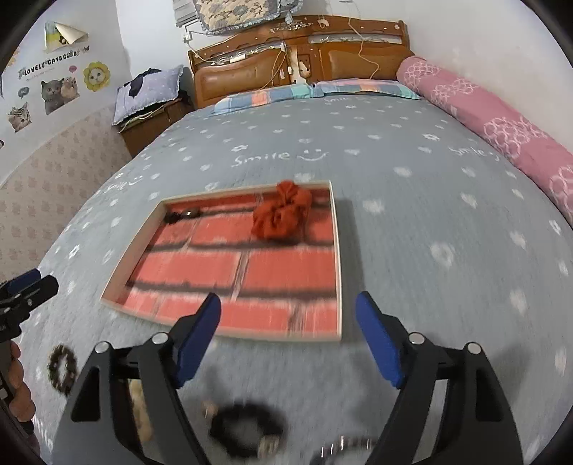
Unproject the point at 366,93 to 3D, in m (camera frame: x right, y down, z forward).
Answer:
(0.450, -0.810, 1.011)

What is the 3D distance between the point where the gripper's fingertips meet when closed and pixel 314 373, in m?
0.103

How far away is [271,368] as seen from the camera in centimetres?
18.2

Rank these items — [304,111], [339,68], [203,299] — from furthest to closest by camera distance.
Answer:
[339,68] → [304,111] → [203,299]

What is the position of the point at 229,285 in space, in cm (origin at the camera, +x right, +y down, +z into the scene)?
(-7.1, 6.1, 25.8)

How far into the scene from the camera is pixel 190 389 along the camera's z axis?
0.552 feet

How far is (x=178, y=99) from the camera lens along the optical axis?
1335 mm

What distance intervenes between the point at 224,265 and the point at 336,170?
284 millimetres

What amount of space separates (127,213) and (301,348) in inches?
20.47

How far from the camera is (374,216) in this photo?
309 millimetres

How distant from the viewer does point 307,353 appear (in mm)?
188

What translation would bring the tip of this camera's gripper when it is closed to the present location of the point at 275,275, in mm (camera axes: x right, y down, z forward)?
(-15, 11, 129)

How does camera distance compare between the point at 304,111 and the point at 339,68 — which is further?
the point at 339,68

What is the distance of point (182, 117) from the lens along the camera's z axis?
1457 millimetres

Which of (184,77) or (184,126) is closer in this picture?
(184,126)

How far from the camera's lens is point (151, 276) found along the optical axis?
0.285 metres

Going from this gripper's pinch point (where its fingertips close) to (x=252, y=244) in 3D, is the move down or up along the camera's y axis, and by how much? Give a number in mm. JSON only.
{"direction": "up", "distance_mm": 24}

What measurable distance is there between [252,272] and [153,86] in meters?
1.836

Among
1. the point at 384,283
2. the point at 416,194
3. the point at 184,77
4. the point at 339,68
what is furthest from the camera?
the point at 184,77

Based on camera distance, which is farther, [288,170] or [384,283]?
[288,170]

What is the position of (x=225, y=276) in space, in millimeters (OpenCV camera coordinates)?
(-77, 52, 268)

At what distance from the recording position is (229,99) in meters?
1.135

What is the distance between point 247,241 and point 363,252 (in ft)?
0.514

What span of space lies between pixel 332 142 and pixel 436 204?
0.325 metres

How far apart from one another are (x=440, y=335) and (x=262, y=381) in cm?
18.1

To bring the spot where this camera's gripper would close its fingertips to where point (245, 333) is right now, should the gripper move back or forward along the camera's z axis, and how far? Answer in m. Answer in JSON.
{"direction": "forward", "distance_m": 0.051}

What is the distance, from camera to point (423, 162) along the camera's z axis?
1.326ft
